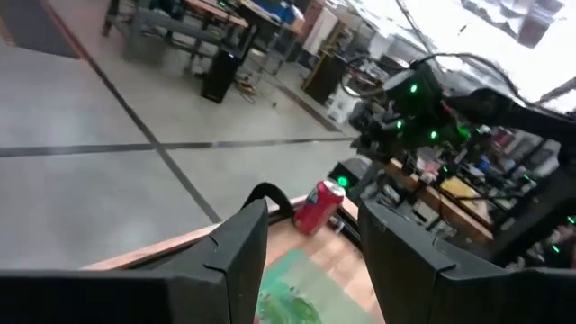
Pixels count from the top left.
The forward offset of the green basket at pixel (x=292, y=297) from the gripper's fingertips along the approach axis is 268 millimeters.
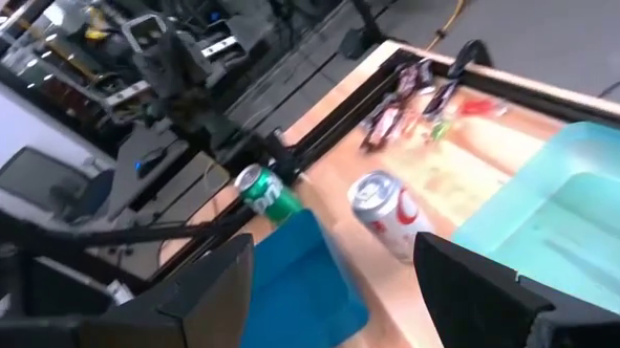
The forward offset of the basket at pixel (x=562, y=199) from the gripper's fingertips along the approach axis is 247 millimeters.
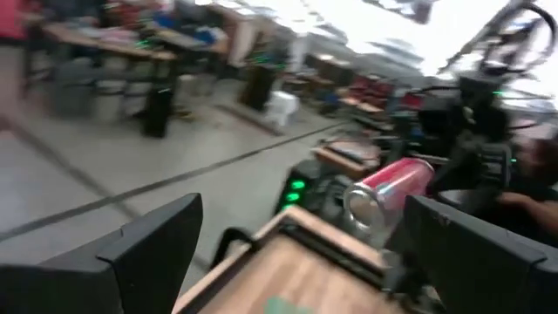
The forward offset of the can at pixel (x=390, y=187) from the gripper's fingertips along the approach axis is 174 millimeters.
